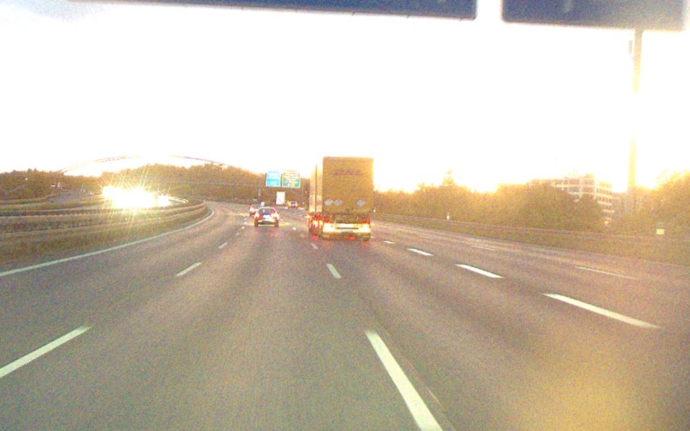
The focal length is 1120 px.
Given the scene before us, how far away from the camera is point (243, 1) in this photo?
79.8 feet

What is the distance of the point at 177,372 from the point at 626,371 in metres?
4.33

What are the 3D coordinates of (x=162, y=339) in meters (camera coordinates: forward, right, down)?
(13.27, -2.16, 1.41)

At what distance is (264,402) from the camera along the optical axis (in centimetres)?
909

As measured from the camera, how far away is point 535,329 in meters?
14.9

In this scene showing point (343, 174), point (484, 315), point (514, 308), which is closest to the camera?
point (484, 315)

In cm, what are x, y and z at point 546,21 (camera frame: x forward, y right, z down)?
(2438, 434, -398)

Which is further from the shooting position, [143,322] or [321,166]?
[321,166]

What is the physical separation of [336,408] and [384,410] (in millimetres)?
377

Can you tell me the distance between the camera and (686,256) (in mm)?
35955

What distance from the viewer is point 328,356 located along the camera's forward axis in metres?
12.0

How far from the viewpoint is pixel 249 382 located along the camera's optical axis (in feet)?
33.2

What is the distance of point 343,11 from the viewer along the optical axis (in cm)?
2432

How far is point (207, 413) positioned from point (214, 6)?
16788 mm

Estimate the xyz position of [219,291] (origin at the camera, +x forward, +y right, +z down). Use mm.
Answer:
(21065, -2369, 1363)

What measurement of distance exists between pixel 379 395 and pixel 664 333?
21.2 ft

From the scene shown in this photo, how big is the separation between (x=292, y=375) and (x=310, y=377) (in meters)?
0.17

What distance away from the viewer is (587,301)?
64.4 ft

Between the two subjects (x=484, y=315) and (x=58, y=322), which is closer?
(x=58, y=322)

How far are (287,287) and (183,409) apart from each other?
13.8 m

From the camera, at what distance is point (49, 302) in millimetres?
18307

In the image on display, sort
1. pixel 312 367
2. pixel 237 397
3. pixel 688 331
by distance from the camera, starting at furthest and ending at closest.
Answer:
pixel 688 331 → pixel 312 367 → pixel 237 397

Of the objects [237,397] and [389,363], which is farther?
[389,363]
